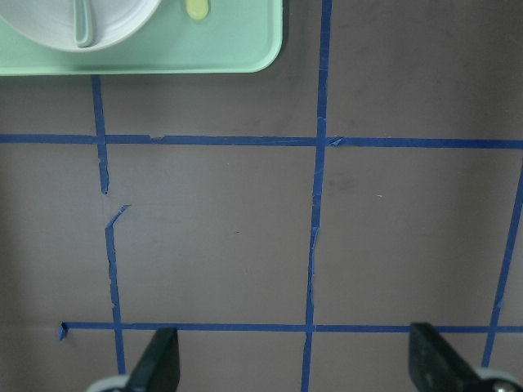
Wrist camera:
> How far away along the pointing direction is the tray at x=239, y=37 from the gripper fingertips? Tell me briefly.
I'd say 250mm.
> What left/right and up/down correction puts the tray dead ahead of the jaws? Tell me briefly.
Translate 39mm left and 197mm up.
